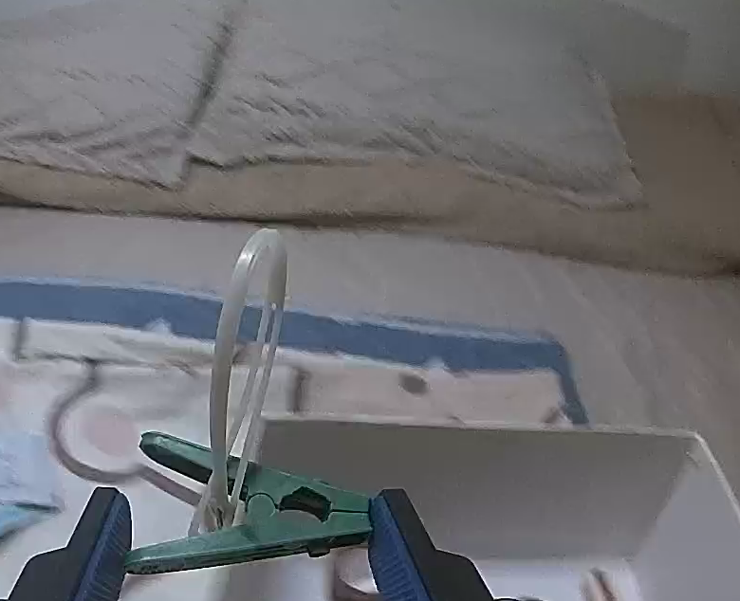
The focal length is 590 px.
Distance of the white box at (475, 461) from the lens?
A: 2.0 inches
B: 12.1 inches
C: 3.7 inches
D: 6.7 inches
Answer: B: 12.1 inches
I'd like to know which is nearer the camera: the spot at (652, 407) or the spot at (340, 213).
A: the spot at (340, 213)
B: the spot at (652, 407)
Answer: B: the spot at (652, 407)
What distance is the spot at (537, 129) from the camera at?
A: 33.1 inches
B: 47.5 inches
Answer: A: 33.1 inches
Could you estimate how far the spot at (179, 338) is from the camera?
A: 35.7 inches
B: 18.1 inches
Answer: B: 18.1 inches
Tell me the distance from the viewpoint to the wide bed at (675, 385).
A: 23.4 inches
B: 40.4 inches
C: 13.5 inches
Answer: A: 23.4 inches
